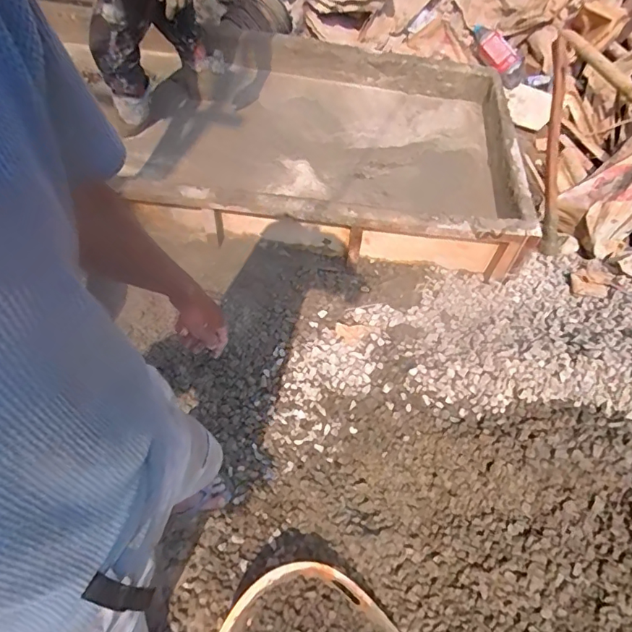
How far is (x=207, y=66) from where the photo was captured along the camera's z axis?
1.779 metres

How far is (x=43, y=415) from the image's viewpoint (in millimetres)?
301

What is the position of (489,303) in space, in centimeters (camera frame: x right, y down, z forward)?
(55.6, -4.1, 155.8)

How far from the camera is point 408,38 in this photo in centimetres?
238.1

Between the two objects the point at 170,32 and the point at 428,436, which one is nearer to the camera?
the point at 428,436

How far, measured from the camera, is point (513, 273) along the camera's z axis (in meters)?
1.643

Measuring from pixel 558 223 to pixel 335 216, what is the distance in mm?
926

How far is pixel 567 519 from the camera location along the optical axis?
1086 millimetres

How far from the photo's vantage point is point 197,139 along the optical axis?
1852 millimetres

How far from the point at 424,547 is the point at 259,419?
0.580 m

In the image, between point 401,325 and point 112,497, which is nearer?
point 112,497

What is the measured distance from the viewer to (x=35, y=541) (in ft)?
1.074

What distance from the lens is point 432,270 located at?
1.661 metres

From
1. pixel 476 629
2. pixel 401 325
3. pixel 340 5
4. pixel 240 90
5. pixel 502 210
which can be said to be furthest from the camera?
pixel 340 5

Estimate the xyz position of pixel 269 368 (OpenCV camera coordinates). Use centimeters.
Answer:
(-14.3, 16.1, 149.3)

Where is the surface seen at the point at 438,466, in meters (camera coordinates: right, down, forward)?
(0.320, 0.394, 1.268)

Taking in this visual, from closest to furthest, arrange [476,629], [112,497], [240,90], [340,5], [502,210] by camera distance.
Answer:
1. [112,497]
2. [476,629]
3. [502,210]
4. [240,90]
5. [340,5]

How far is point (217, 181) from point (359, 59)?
79.1cm

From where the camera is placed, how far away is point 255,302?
5.140ft

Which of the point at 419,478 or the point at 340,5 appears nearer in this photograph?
the point at 419,478

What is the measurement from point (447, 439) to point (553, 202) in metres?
1.082

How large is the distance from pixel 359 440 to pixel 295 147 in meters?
1.118

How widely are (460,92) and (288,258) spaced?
40.77 inches
